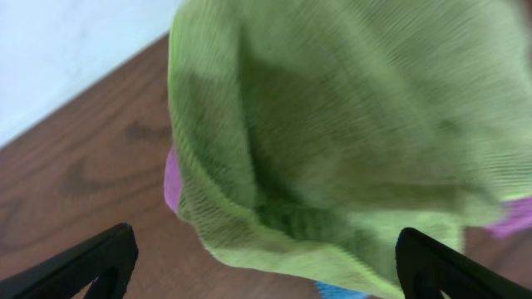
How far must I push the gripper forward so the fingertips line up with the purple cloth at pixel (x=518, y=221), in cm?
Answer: 3.6 centimetres
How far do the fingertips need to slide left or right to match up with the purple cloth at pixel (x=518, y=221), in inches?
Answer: 5.0 inches right
